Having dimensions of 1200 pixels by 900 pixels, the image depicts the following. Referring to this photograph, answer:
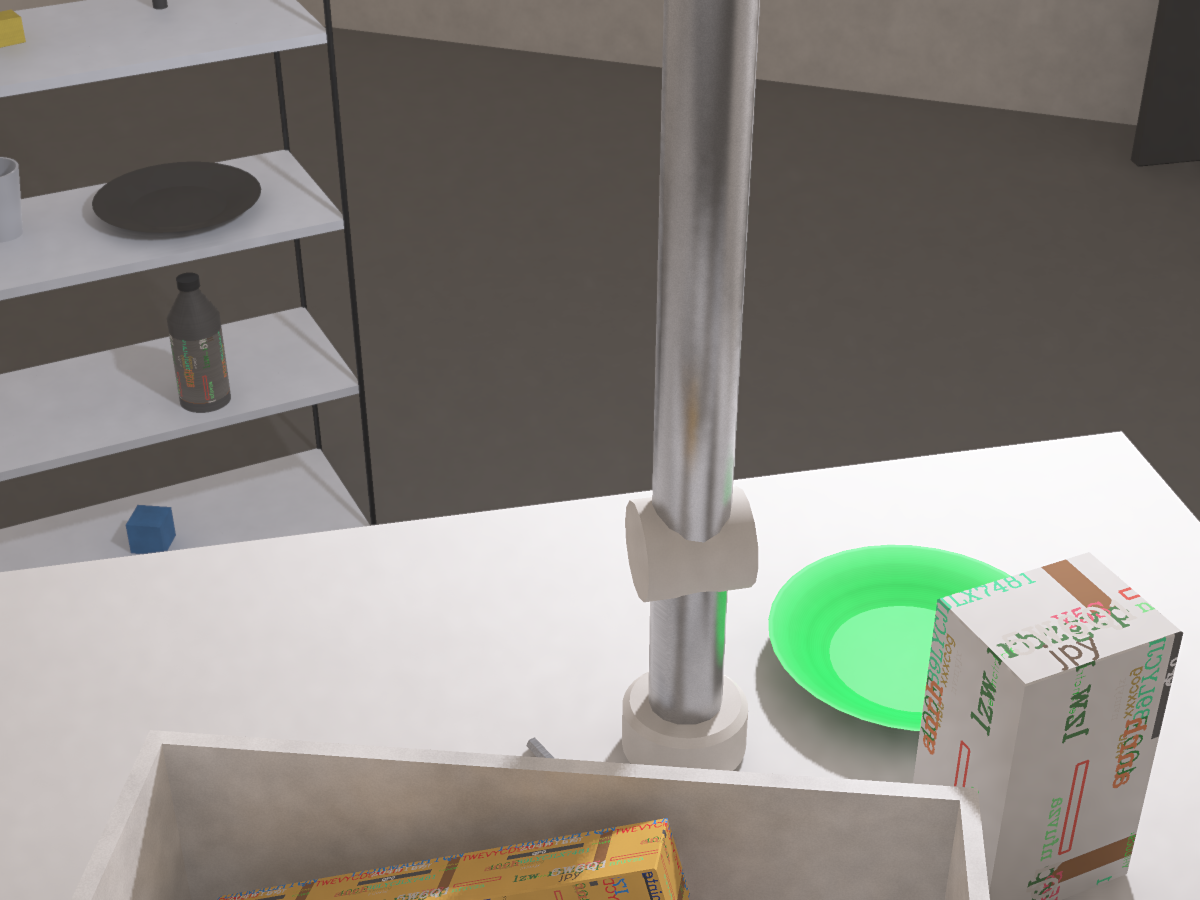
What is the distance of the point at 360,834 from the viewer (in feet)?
2.704

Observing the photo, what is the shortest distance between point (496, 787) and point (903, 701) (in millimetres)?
300

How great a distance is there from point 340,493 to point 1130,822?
6.283ft

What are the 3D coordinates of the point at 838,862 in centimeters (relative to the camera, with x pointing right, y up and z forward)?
(11.0, -18.9, 80.2)

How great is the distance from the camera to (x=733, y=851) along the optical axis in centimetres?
80.5

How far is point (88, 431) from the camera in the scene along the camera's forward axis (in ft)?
7.681

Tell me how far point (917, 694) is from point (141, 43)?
1489 millimetres

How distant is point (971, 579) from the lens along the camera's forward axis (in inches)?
42.29

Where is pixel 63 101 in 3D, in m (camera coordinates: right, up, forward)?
(-1.231, 0.799, 4.005)

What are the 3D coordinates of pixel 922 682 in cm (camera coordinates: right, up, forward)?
(18.7, -13.5, 101.4)

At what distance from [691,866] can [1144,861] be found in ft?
0.840

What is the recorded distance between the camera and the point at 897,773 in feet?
3.141

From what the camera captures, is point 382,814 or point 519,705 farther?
point 519,705

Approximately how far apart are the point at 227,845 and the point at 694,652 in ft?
0.833

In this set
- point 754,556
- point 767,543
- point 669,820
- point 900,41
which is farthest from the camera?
point 900,41

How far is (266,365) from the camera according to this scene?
2.485 metres

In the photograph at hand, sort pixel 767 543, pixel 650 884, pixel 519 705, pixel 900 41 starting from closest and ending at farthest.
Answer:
pixel 650 884 < pixel 519 705 < pixel 767 543 < pixel 900 41

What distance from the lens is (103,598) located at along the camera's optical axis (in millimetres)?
1088

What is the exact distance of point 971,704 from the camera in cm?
82.2

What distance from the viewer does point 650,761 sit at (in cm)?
94.2

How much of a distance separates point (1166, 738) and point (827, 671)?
192mm

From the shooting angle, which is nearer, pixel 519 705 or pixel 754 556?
pixel 754 556

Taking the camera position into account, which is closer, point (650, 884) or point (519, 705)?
point (650, 884)
